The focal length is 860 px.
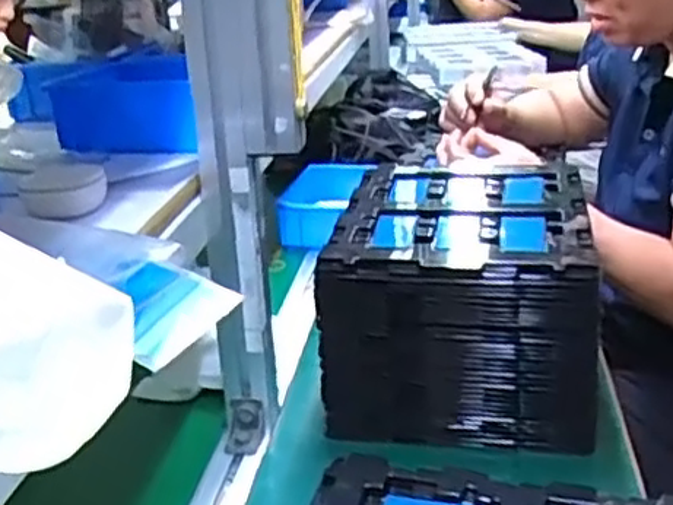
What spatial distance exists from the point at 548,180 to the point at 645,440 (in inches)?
14.03

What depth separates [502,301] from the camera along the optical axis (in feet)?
2.22

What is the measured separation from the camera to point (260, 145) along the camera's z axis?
65.7 centimetres

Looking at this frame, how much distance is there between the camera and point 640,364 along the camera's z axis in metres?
1.06

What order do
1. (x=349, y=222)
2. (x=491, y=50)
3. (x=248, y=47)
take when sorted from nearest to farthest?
1. (x=248, y=47)
2. (x=349, y=222)
3. (x=491, y=50)

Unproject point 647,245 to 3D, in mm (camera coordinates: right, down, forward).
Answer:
(349, -7, 975)

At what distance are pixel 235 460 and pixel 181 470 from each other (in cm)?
5.3

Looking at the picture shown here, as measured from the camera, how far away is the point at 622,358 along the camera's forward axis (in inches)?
42.03

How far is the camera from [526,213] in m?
0.78

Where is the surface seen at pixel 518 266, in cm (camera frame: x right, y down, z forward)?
(14.3, 1.1, 67.8)

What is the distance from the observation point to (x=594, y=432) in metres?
0.71

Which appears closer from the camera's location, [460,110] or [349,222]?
[349,222]

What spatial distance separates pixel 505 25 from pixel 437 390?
2.04 metres

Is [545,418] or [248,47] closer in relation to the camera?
[248,47]

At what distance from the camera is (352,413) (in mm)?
738

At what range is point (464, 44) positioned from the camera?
8.104 ft

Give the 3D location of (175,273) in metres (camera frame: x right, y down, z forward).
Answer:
(-0.093, 0.012, 0.491)

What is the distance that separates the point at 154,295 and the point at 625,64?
866 mm

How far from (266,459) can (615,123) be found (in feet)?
2.36

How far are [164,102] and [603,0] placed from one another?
53.1 cm

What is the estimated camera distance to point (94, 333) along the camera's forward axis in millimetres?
316

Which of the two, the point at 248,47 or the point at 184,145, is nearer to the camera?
the point at 248,47

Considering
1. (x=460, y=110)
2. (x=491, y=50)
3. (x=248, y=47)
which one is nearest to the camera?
(x=248, y=47)
